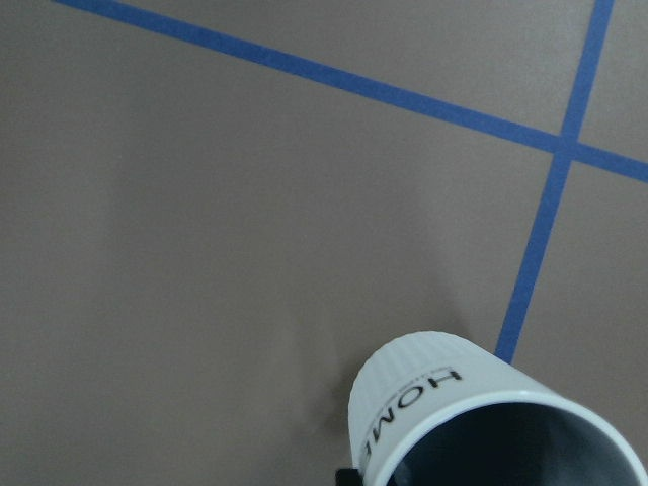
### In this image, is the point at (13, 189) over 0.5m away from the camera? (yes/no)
no

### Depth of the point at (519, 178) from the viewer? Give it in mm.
That's 248mm.

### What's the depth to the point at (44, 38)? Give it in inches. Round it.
Somewhere near 10in.

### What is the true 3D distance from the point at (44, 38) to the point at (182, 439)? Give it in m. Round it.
Close to 0.23m.

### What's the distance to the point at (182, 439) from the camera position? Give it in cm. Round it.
Close to 24cm.

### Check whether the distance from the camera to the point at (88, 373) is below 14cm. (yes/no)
no

